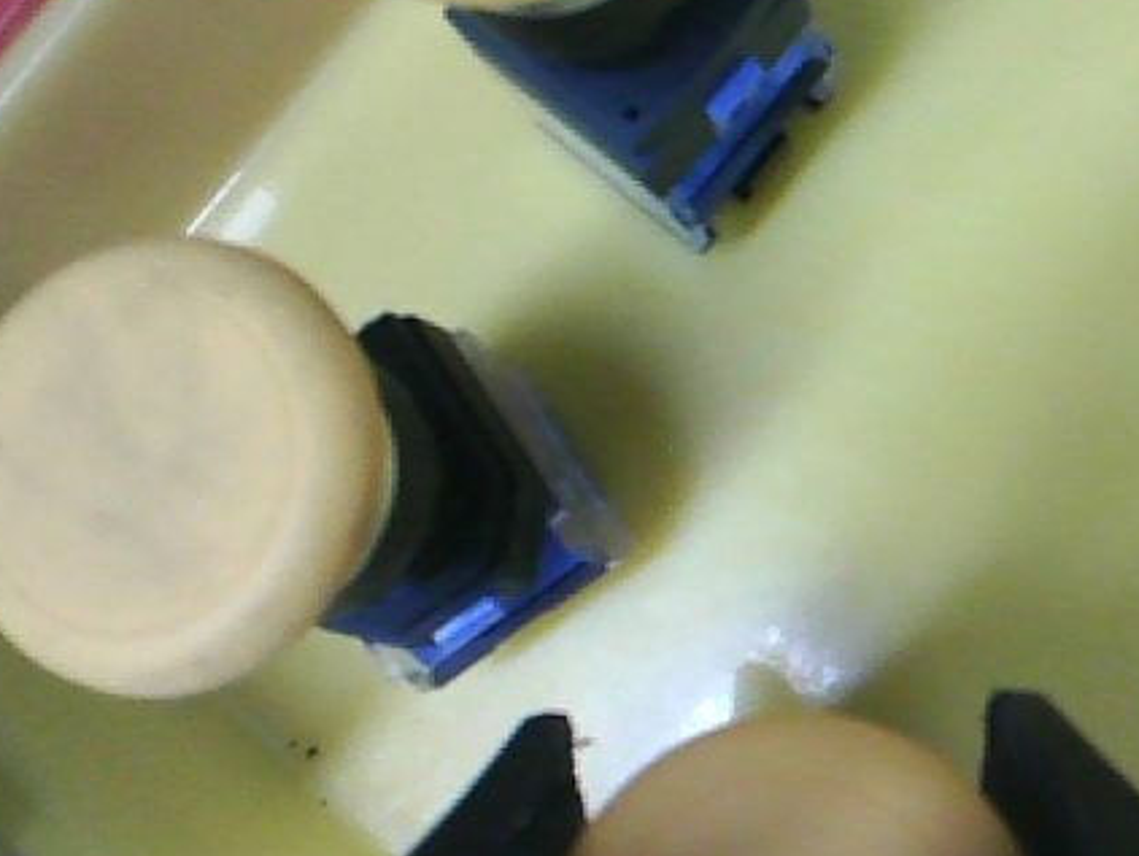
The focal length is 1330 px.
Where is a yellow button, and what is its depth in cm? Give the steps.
Pixel: (171, 430)
Edges: (42, 285), (282, 645)
Size in pixels = sqrt((282 - 42)^2 + (645 - 285)^2) = 433 px
Actual size ≈ 3.8 cm
Depth = focal length * actual size / size in pixels = 1330 * 3.8 / 433 = 11.7 cm
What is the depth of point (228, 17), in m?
0.186
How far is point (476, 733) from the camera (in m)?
0.181
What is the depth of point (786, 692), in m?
0.175
